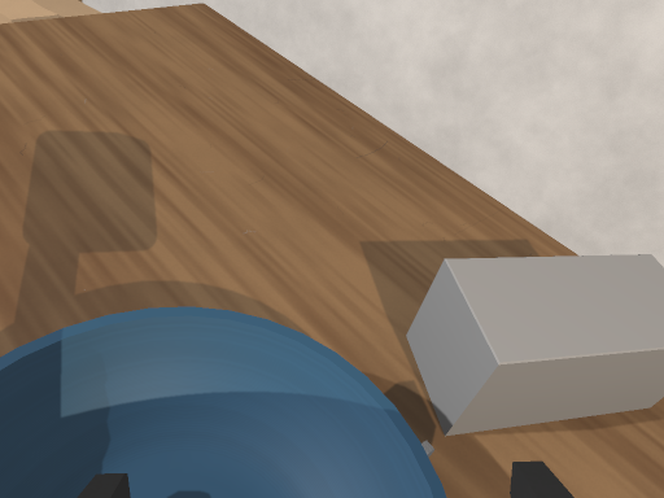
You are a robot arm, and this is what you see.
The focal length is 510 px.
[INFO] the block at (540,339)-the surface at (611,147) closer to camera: The block at (540,339).
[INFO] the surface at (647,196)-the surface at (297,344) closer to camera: The surface at (297,344).
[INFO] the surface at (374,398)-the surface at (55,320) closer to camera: The surface at (374,398).
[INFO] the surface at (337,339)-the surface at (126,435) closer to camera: The surface at (126,435).
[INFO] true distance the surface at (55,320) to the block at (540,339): 13.8 centimeters.
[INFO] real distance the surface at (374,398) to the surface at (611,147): 47.3 centimeters.
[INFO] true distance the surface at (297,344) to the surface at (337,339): 4.0 centimeters.
